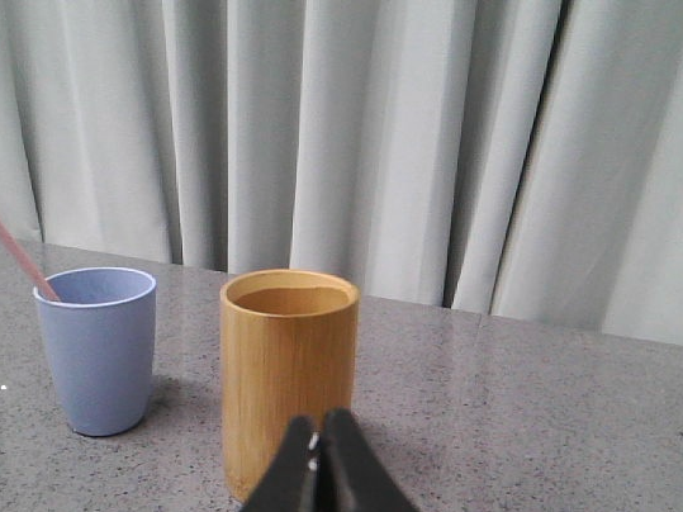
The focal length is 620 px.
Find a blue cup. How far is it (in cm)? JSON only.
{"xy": [99, 330], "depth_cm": 39.8}
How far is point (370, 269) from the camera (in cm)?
75.0
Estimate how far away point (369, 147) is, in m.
0.712
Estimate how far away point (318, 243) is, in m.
0.745
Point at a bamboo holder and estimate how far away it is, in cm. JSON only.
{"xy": [288, 320], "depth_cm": 33.0}
